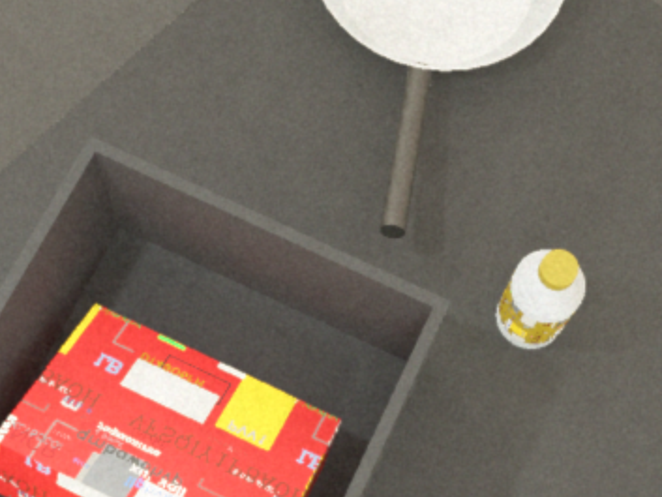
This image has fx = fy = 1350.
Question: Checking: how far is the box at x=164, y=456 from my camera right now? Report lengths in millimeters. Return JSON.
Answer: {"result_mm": 1008}

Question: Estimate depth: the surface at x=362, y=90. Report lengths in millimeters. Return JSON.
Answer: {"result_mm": 1233}

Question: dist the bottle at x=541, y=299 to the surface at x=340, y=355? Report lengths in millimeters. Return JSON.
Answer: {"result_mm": 187}

